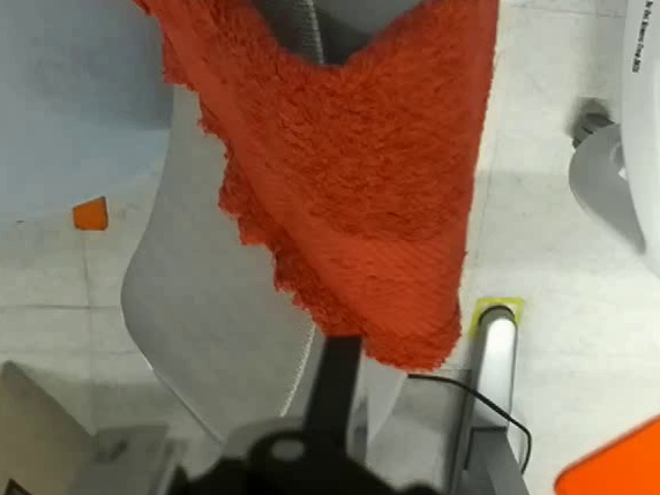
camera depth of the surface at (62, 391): 4.7 feet
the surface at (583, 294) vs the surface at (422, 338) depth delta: 3.5 feet
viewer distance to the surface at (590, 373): 5.0 feet
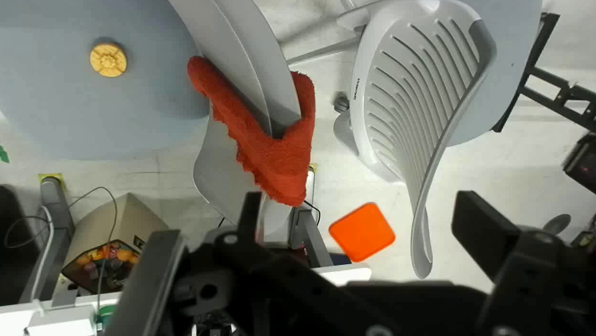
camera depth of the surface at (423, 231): 2.0 feet
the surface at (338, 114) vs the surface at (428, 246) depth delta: 2.9 feet
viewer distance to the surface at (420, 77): 2.2 feet
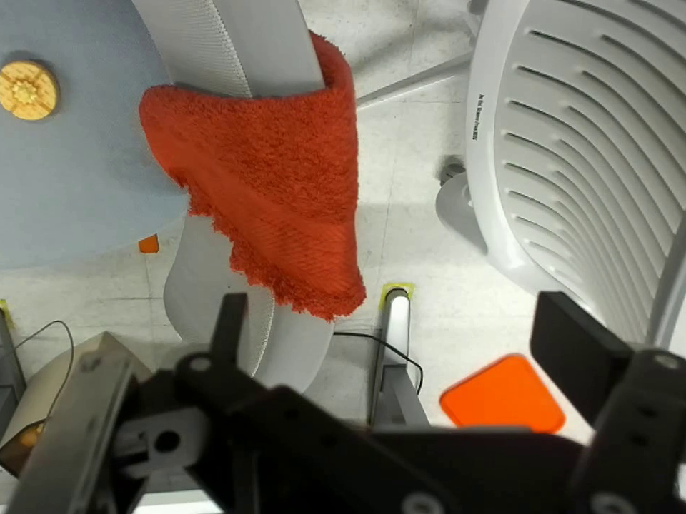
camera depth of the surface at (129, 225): 2.5 feet
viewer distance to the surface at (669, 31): 1.3 feet
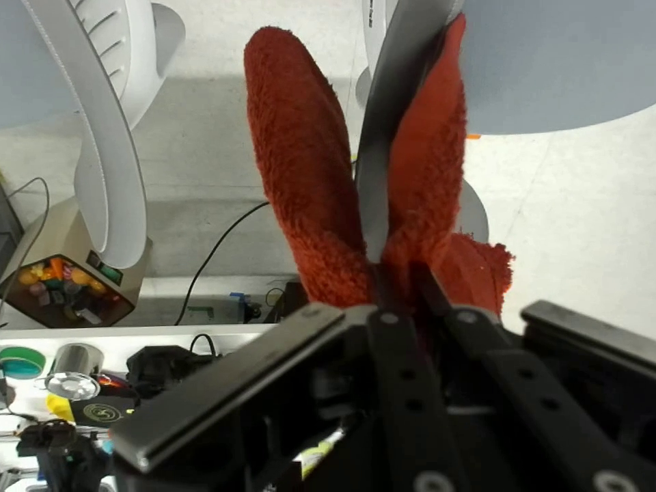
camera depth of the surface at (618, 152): 4.9 feet
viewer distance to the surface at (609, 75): 2.5 feet
